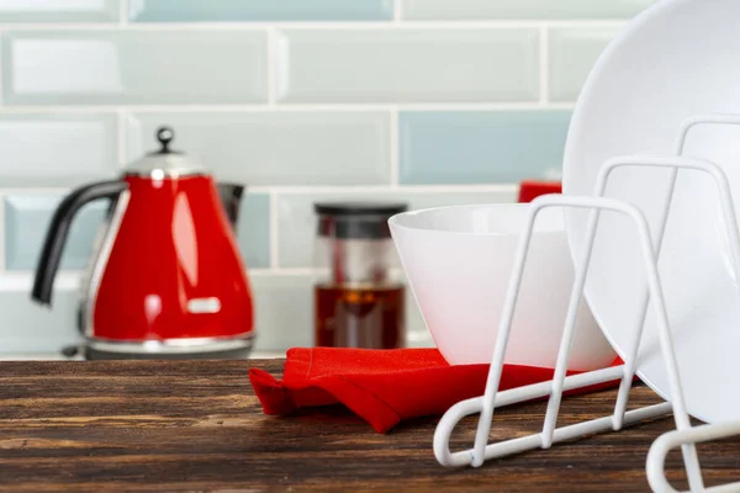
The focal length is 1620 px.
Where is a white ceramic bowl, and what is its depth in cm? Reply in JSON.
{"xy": [480, 285], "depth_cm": 112.9}
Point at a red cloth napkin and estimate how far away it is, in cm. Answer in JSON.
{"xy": [382, 381], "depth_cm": 109.2}
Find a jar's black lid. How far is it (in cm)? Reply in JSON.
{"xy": [357, 218], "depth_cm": 174.7}
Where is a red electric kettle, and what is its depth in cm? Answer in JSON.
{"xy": [158, 263], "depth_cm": 166.5}
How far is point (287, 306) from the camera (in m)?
1.87
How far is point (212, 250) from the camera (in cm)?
168.9
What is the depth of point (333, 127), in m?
1.85
